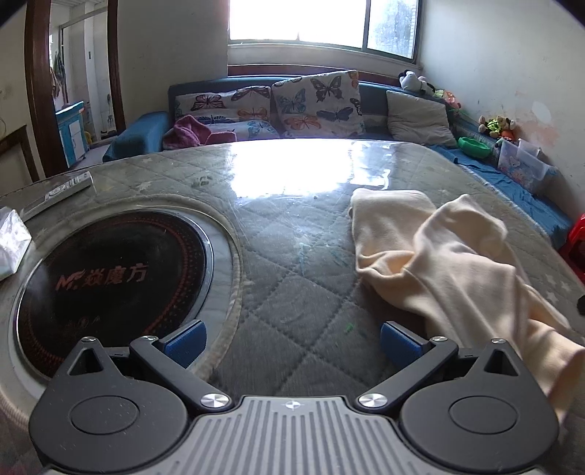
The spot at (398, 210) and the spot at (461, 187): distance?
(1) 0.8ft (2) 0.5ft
1
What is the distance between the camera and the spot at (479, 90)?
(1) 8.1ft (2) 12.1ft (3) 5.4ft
3
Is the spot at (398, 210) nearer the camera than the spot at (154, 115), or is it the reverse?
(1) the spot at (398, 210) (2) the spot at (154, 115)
1
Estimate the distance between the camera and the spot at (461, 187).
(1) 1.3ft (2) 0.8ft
1
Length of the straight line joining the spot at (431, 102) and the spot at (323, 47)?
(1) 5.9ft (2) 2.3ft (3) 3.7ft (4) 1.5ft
3
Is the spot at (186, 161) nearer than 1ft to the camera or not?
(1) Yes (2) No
2
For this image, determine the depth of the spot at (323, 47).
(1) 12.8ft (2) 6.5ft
2
